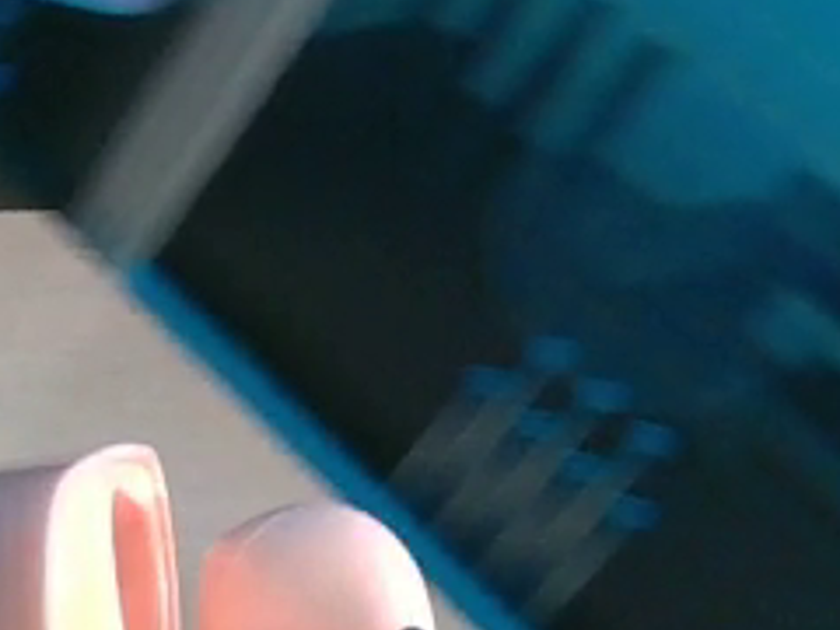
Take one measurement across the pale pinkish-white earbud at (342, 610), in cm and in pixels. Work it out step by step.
Real span ≈ 1.5 cm
Opposite edges: (201, 610), (432, 610)
Span in the image = 432 - 201 = 231 px
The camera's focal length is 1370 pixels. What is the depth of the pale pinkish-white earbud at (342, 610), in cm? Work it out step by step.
Depth = focal length × real span / span in the image = 1370 × 1.5 / 231 = 8.9 cm
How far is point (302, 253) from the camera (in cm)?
85.3
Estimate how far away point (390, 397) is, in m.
0.834
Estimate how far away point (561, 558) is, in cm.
79.1
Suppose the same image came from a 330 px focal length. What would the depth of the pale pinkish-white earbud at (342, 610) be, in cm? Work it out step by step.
Depth = focal length × real span / span in the image = 330 × 1.5 / 231 = 2.1 cm
